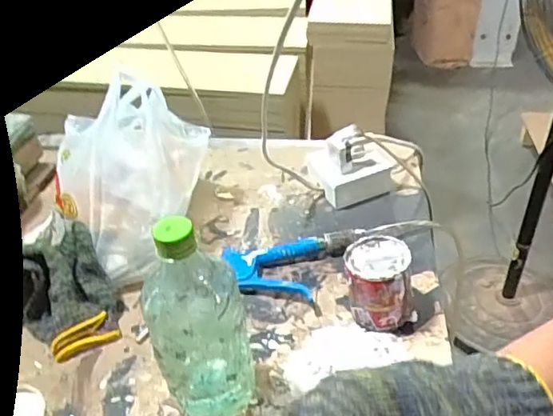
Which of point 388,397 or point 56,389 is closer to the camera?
point 388,397

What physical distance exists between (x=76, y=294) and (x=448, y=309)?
4.552 ft

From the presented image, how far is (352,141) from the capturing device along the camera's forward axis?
0.766 m

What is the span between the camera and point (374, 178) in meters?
0.779

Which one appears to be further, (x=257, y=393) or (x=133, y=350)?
(x=133, y=350)

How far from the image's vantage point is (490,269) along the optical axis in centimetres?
193.4

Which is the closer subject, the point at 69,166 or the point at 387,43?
the point at 69,166

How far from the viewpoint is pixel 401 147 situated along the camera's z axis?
859 mm

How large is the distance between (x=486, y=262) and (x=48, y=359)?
1.717 metres

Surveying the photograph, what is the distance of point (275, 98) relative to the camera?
135.2 cm

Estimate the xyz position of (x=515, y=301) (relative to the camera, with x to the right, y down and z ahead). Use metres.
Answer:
(0.746, 0.290, 1.741)

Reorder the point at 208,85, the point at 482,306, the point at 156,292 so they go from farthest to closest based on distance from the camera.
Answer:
1. the point at 482,306
2. the point at 208,85
3. the point at 156,292

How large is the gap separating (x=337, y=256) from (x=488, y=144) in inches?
89.31

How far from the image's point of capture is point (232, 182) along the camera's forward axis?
2.884 ft

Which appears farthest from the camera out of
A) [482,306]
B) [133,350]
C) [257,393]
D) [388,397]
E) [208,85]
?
[482,306]

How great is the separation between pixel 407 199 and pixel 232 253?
267 millimetres

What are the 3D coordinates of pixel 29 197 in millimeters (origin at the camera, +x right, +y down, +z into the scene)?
(-387, -17, 873)

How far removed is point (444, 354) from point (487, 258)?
1609 mm

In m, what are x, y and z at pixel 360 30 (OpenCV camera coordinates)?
(0.243, -0.514, 1.622)

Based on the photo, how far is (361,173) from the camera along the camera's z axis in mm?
767

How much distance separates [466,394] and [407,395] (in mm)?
28

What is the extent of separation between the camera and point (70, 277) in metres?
0.638

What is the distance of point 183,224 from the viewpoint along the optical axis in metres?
0.427
